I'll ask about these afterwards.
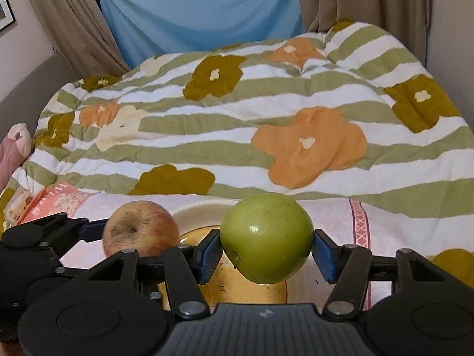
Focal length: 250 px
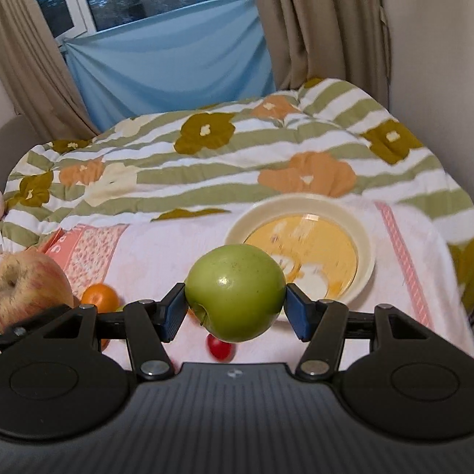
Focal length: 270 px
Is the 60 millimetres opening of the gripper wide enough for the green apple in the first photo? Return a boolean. True
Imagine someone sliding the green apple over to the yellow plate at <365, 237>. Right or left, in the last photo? Right
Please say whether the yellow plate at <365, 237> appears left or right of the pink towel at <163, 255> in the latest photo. Right
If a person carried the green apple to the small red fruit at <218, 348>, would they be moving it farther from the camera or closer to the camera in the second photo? Farther
